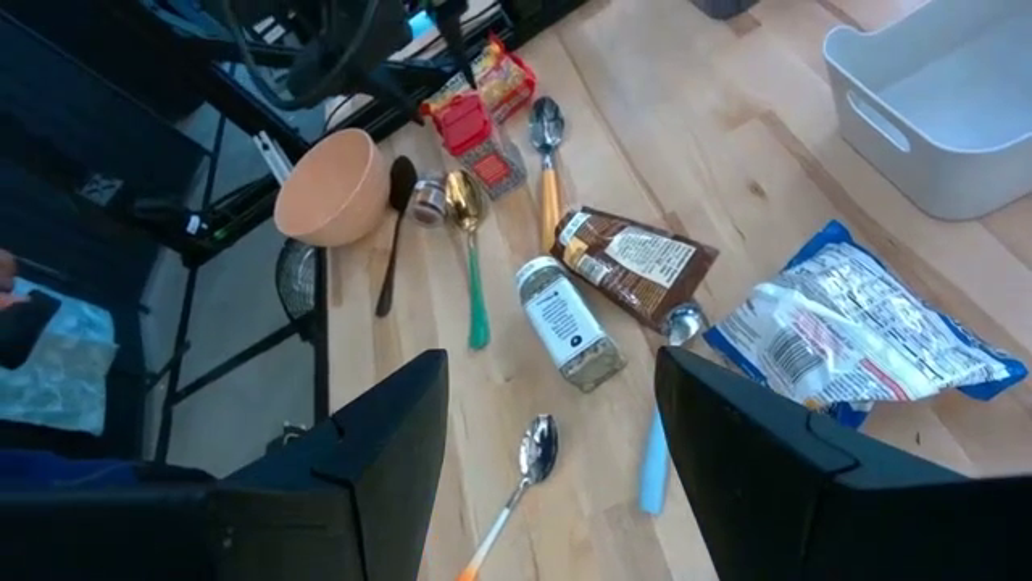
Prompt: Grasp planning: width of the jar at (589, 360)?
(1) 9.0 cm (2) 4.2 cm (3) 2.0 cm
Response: 2

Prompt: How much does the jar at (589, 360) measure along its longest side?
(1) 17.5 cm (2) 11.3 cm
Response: 2

